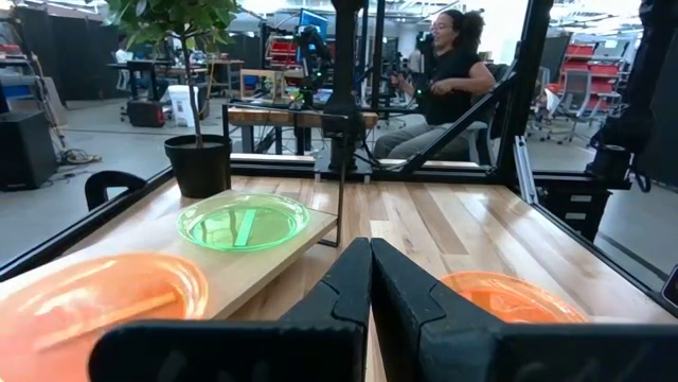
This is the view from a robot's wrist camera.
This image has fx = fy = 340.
Tell which is farther away: the point at 290,233 or the point at 642,207.
The point at 642,207
depth from camera for the point at 403,354
6.9 centimetres
Tell me: the point at 549,114 or the point at 346,184, which is nearer the camera?
The point at 346,184
Does the gap between the lens and the point at 194,285 exceed 40 centimetres? Reply YES or NO.
NO
Estimate the real-world distance between the point at 417,186 and the point at 346,184.
15.4 centimetres
What depth would a depth sensor at the camera report for the point at 417,186?
74.4 centimetres
